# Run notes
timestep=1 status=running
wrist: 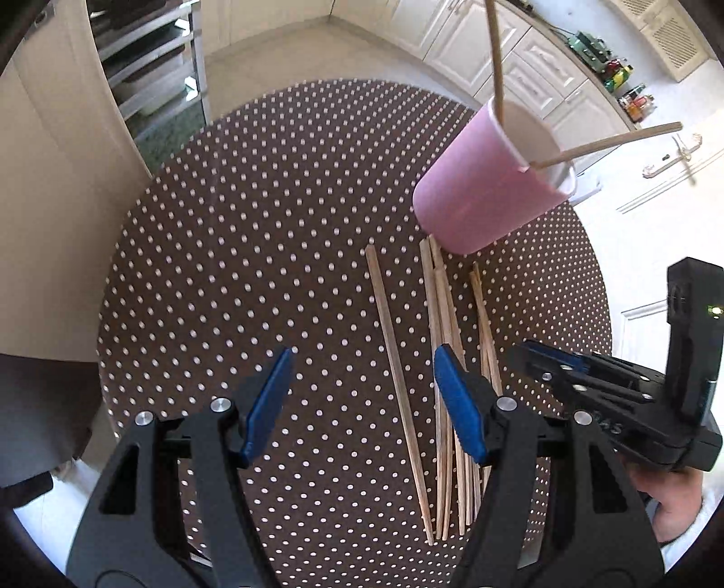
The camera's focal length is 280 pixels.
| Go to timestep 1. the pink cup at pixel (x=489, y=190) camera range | 15 centimeters |
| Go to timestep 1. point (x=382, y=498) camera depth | 16 centimeters |
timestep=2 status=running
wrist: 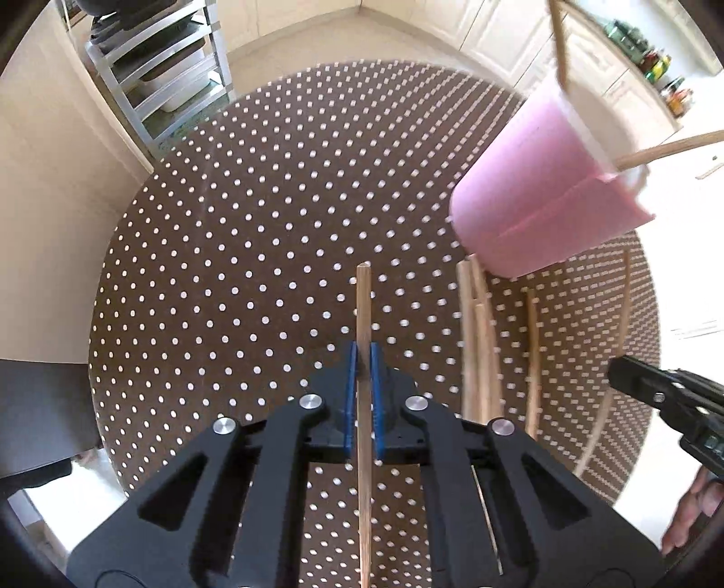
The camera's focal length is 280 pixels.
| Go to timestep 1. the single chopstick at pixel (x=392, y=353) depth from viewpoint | 19 centimeters |
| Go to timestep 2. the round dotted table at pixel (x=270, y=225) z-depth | 14 centimeters |
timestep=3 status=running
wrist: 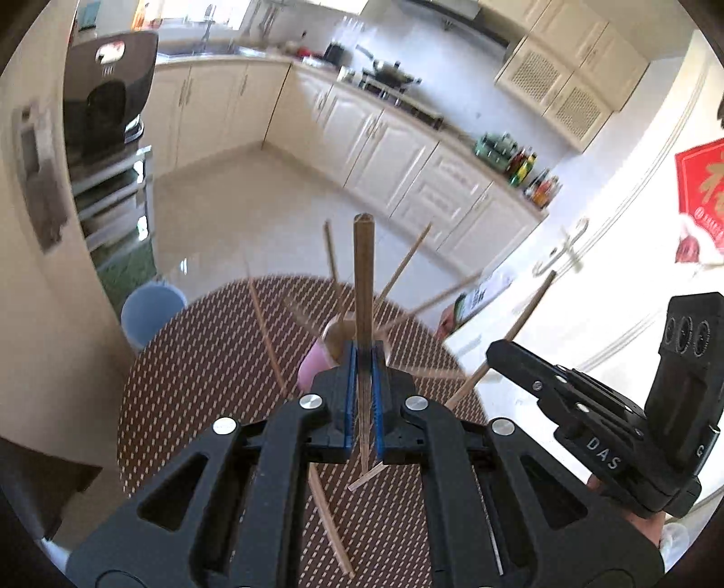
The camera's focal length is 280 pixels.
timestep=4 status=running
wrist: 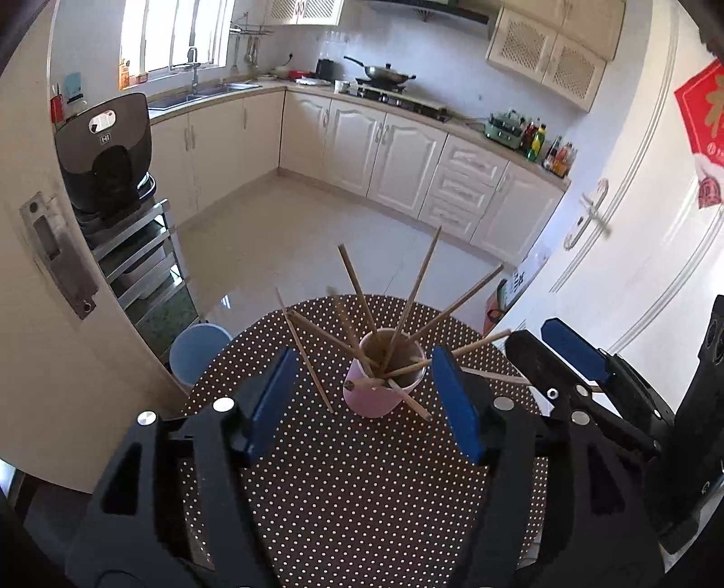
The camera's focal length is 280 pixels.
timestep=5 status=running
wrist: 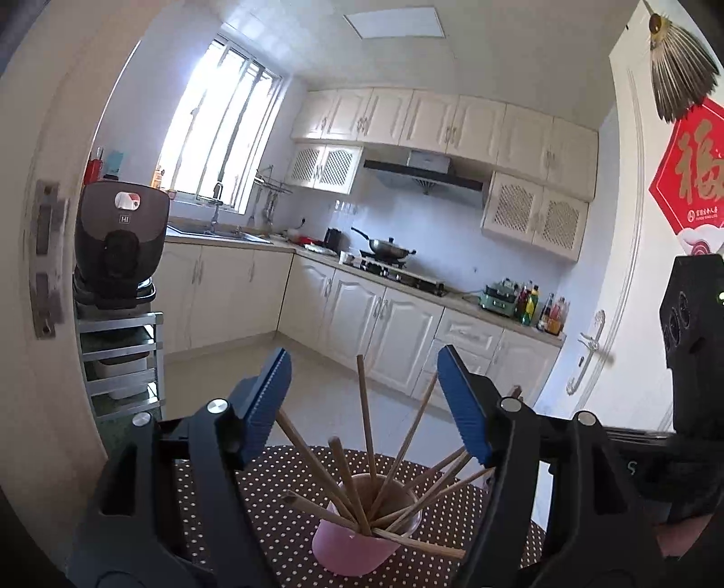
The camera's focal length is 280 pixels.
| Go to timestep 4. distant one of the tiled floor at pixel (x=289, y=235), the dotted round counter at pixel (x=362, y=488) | the tiled floor |
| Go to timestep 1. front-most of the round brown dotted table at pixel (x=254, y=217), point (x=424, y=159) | the round brown dotted table at pixel (x=254, y=217) |
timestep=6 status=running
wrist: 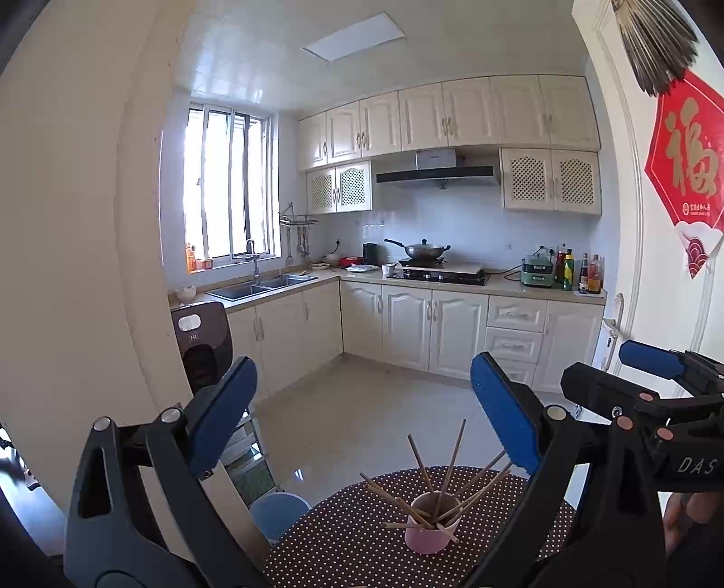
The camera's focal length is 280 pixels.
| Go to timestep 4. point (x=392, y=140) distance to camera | 164 centimeters |
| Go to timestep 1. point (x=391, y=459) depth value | 17 centimeters |
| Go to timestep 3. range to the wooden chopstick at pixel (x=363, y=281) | 10 centimeters |
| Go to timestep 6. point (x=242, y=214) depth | 224 centimeters |
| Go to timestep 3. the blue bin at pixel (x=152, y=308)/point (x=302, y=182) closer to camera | the blue bin at pixel (x=152, y=308) |
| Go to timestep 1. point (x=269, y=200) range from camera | 19 centimeters |
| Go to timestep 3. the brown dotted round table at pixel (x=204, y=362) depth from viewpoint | 30 centimeters |
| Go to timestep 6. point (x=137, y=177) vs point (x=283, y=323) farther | point (x=283, y=323) |
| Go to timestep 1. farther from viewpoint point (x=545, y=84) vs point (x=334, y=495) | point (x=545, y=84) |
